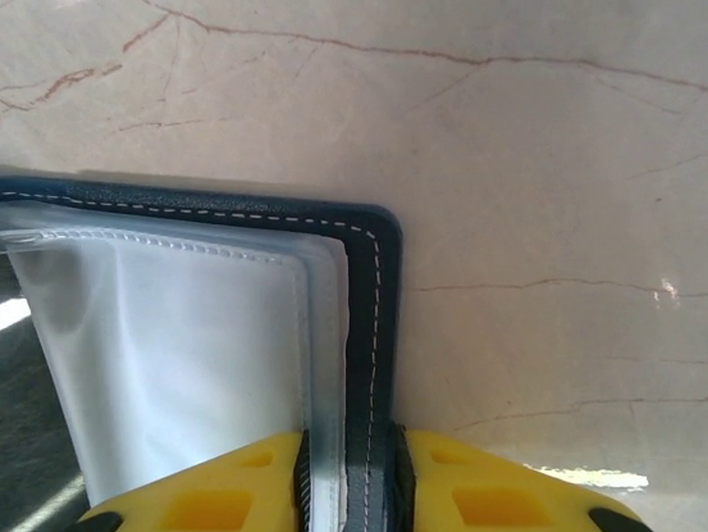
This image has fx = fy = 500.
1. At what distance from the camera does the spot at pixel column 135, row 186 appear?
8.5 cm.
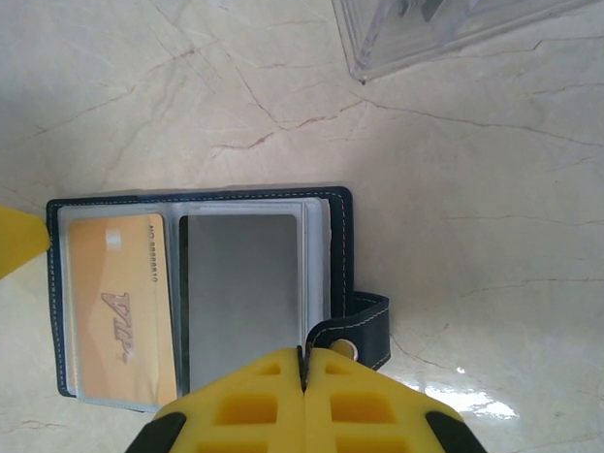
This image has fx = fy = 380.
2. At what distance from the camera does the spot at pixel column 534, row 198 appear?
13.2 cm.
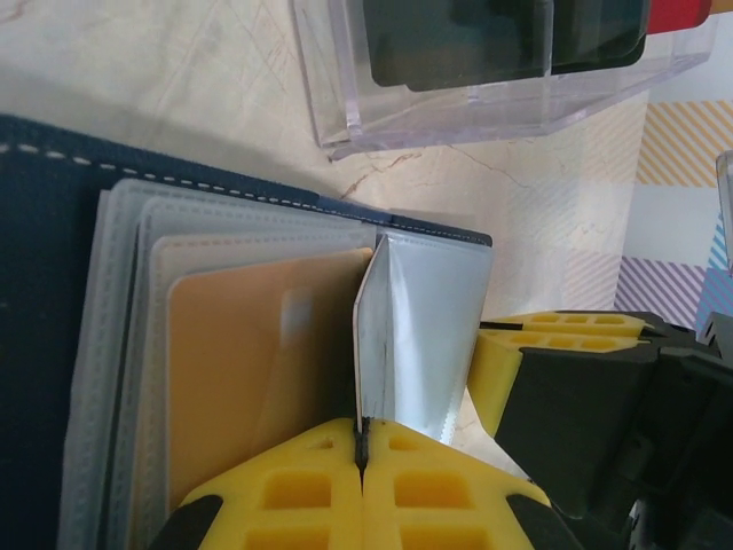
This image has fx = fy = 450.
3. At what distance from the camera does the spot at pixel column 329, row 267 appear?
10.7 cm.
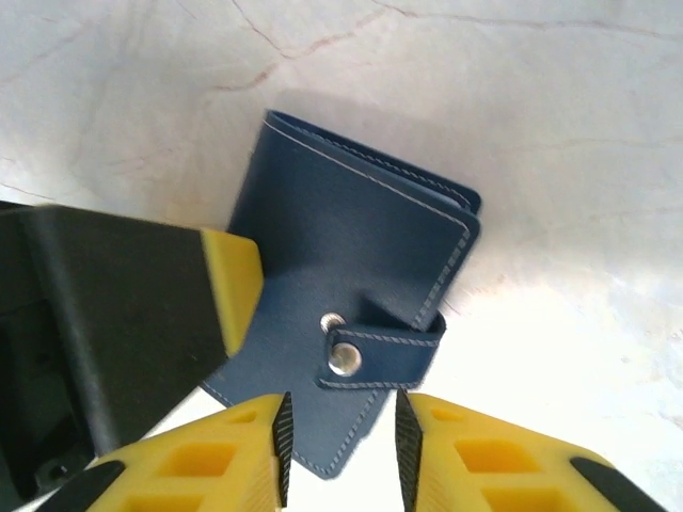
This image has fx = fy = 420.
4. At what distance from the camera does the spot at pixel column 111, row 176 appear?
17.1 cm.
